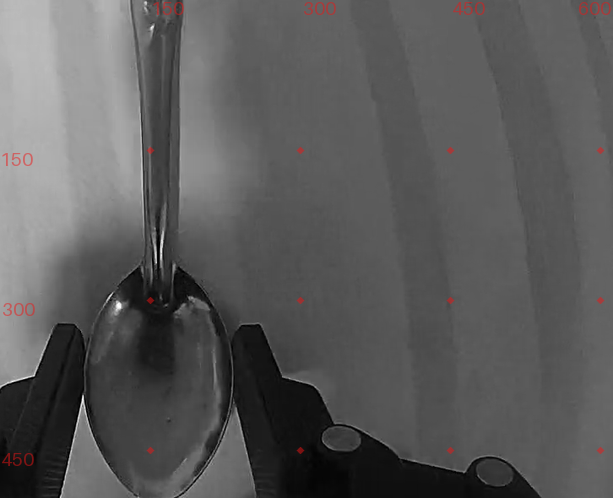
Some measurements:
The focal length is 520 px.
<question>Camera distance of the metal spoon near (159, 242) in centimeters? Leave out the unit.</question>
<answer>10.6</answer>
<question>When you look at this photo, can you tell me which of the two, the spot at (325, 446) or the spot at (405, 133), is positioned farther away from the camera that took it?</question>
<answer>spot at (405, 133)</answer>
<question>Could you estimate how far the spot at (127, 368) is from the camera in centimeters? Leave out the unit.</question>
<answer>10.7</answer>
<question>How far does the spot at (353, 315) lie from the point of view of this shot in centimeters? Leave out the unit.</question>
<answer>12.6</answer>
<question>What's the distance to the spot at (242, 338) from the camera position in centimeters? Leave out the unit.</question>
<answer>11.1</answer>
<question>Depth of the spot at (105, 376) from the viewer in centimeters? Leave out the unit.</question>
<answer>10.6</answer>
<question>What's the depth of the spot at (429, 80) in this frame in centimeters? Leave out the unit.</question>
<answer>12.8</answer>
